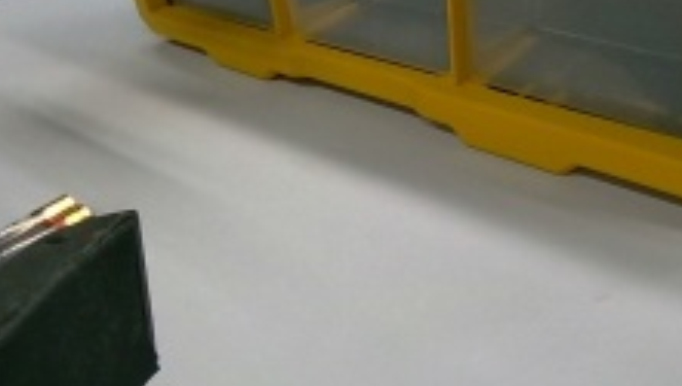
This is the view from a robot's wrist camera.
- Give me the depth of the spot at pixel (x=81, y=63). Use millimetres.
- 470 millimetres
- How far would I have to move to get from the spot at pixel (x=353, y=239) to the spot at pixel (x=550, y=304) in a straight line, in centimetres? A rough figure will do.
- 8 centimetres
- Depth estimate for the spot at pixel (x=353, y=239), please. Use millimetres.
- 265 millimetres
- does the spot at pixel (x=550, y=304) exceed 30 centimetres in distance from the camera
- no
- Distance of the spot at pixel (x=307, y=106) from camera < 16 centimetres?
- no
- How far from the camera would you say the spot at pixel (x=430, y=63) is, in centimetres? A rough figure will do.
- 32 centimetres
